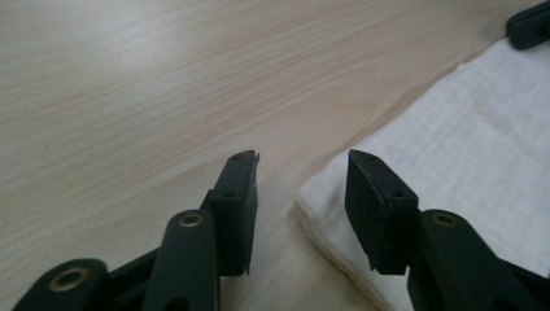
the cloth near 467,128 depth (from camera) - 7 in
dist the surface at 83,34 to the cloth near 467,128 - 9 in
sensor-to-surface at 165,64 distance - 6 in
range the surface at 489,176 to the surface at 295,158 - 4 in
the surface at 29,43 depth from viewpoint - 6 in
